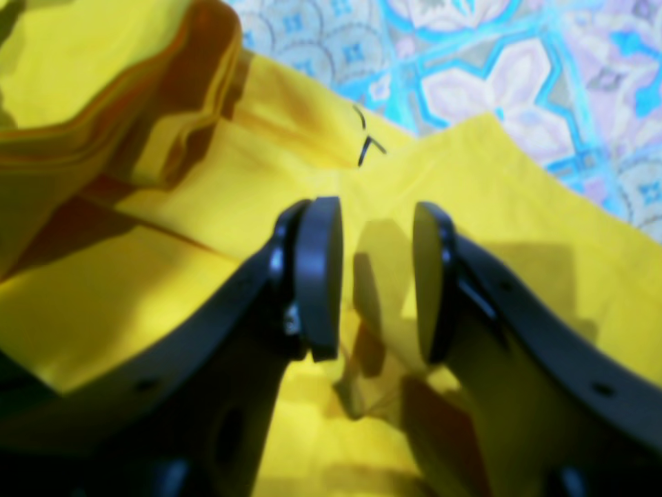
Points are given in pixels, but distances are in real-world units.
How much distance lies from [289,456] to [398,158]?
0.504 ft

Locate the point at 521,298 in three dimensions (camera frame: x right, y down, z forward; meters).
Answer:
(0.039, 0.010, 0.073)

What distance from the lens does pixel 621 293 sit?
157mm

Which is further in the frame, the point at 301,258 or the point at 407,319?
the point at 407,319

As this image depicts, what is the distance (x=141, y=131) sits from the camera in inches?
7.30

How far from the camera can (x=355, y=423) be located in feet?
0.589

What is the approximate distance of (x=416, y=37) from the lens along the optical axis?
200 millimetres

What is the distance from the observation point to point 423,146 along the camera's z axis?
7.17 inches

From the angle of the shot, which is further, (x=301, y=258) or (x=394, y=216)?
(x=394, y=216)

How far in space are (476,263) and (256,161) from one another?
0.465 feet

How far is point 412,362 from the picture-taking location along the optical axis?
17.1 centimetres

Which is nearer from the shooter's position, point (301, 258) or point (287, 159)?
point (301, 258)

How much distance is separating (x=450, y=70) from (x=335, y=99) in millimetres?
64

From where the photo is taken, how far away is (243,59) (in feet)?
0.670

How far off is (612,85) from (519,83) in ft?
0.153

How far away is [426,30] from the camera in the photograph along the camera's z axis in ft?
0.654

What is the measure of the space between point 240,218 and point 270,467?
122 millimetres

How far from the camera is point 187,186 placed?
0.198 meters

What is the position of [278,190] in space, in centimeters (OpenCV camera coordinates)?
(-2.6, -2.9, 19.4)

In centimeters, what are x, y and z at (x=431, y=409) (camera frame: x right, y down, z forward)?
(4.7, 7.5, 17.1)

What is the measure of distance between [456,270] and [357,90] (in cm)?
14.9
